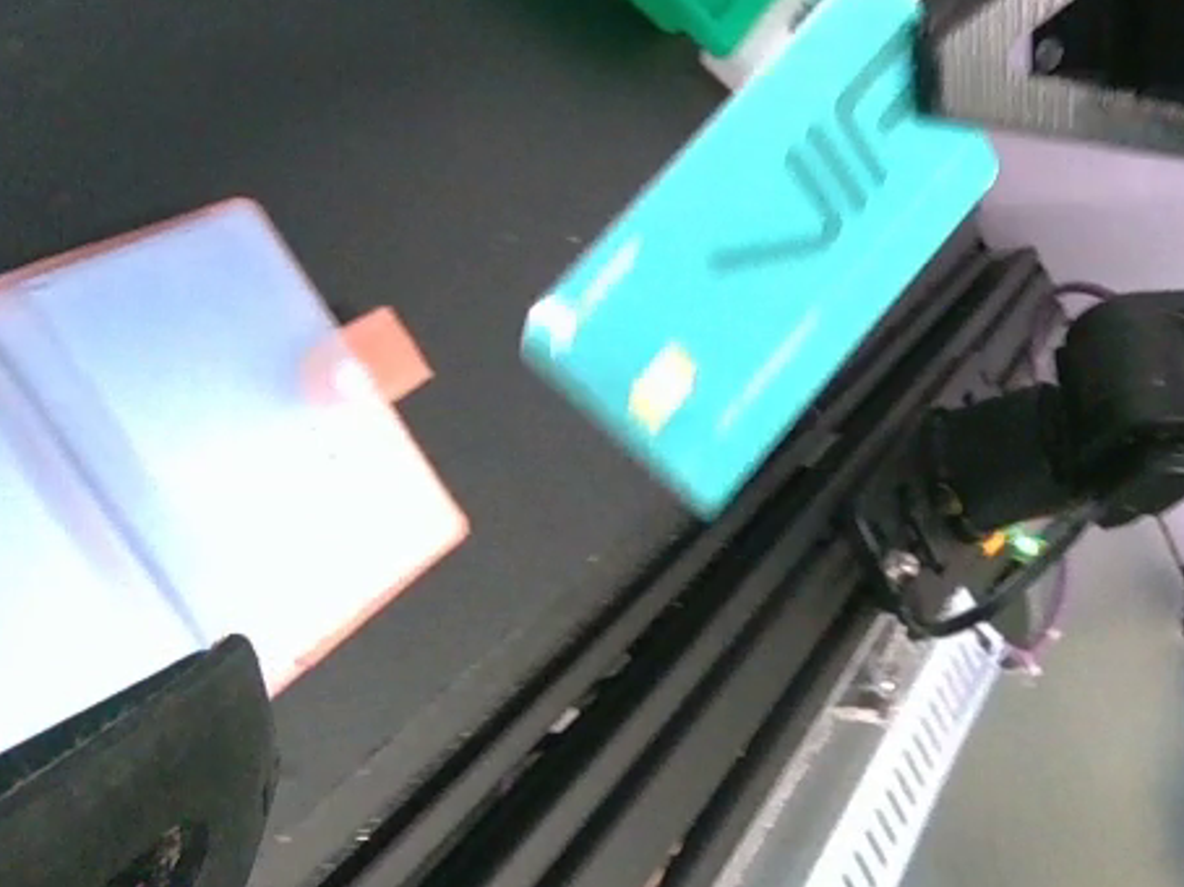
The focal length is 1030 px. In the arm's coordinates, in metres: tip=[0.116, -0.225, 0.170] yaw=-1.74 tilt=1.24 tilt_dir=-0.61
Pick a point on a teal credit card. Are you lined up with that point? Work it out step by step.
Teal credit card: at (695, 332)
Spot straight below the gripper: (41, 847)
Gap right in the picture ≈ 0.024 m
Gap up in the picture ≈ 0.069 m
Picture right, in the arm's axes = (cos(yaw), sin(yaw)) = (cos(-1.74), sin(-1.74)) = (-0.168, -0.986)
Picture up, in the arm's axes = (-sin(yaw), cos(yaw)) = (0.986, -0.168)
Move = gap right × picture right + gap up × picture up = 0.024 × (-0.168, -0.986) + 0.069 × (0.986, -0.168) = (0.064, -0.035) m
Target = tip + move = (0.116, -0.225) + (0.064, -0.035) = (0.180, -0.260) m
Length of the move = √(0.064² + (-0.035)²) = 0.073 m
Lined up (within 0.02 m)? 0.073 ≥ 0.02, so no
